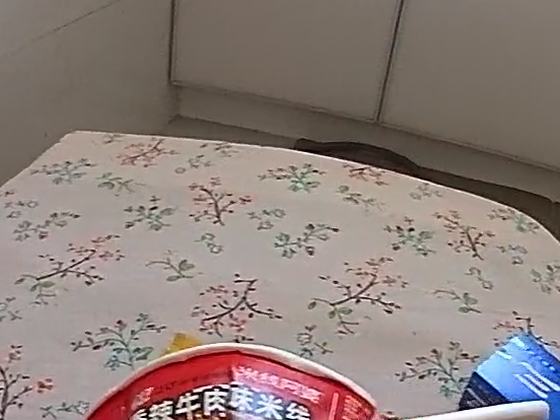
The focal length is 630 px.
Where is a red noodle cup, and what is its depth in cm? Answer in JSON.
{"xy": [215, 391], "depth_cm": 26.8}
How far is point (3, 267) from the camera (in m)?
0.397
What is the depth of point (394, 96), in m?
1.051
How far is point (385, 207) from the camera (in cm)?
51.1
